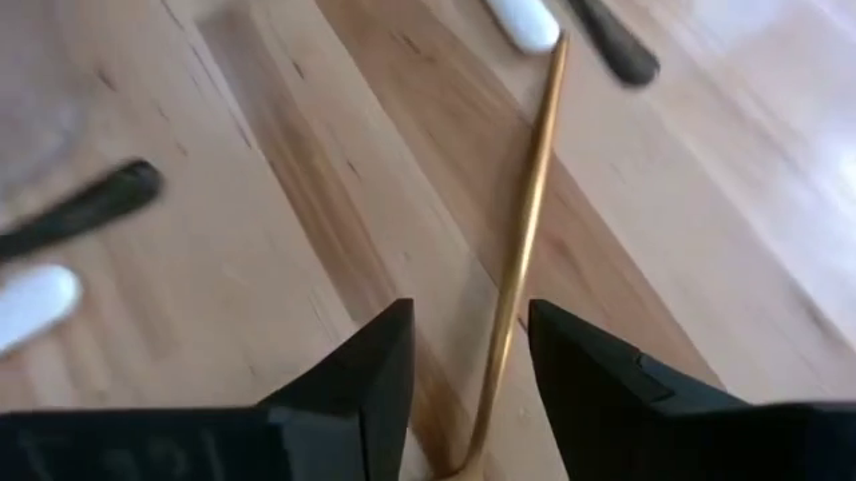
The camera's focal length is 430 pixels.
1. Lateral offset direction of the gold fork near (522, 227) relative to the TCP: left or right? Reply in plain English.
The lateral correction needed for the gold fork near (522, 227) is to the right.
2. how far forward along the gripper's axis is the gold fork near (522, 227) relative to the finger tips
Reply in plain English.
Along the tool axis, the gold fork near (522, 227) sits beyond the tool tip by 4 cm.
